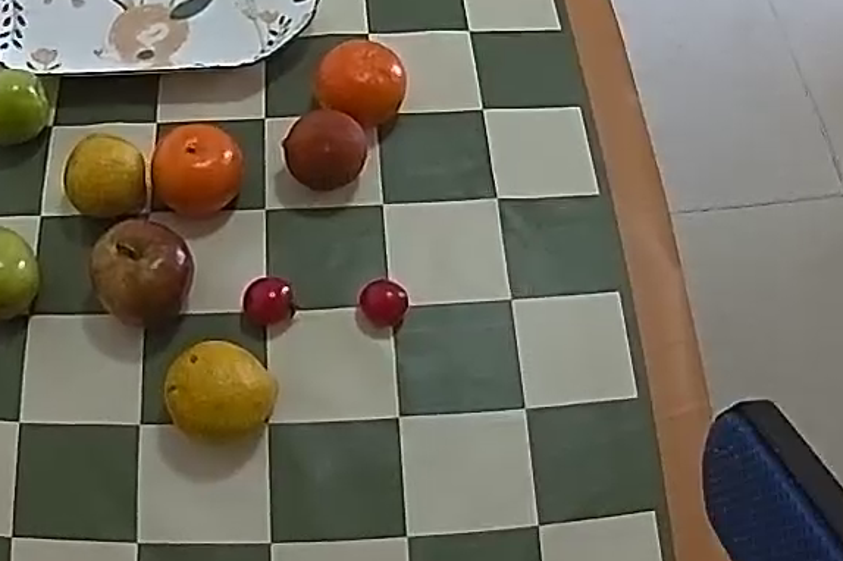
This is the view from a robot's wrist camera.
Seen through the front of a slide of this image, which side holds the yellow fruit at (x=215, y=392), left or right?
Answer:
Left
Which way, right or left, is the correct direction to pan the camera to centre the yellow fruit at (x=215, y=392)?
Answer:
Left
